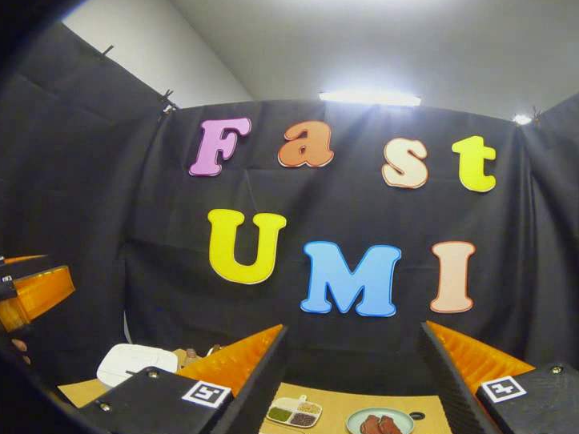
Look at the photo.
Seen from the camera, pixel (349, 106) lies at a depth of 1.058 m.
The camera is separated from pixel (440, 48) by 1.667 m.
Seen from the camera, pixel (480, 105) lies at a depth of 2.220 m.
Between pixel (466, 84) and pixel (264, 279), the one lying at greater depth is pixel (466, 84).
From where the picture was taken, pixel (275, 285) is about 0.930 m away.
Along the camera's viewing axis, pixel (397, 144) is 0.953 m out.
